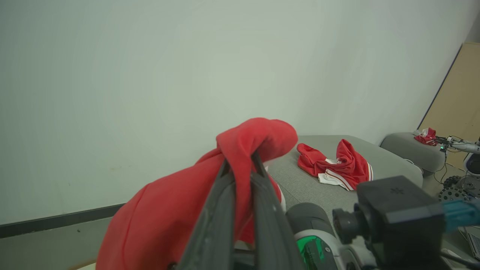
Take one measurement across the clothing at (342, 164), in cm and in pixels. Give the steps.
Physical size: about 20.3 cm
Endpoints: (302, 169), (367, 162)
Apparent size = sqrt((367 - 302)^2 + (169 - 162)^2) = 65 px
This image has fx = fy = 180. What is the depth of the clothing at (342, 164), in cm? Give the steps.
Distance from the camera = focal length * physical size / apparent size = 180 * 20.3 / 65 = 56.2 cm
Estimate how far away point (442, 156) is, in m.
1.457
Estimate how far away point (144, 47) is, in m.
0.482
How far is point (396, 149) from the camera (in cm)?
171.0
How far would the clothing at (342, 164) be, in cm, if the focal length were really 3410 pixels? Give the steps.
Distance from the camera = focal length * physical size / apparent size = 3410 * 20.3 / 65 = 1065.0 cm
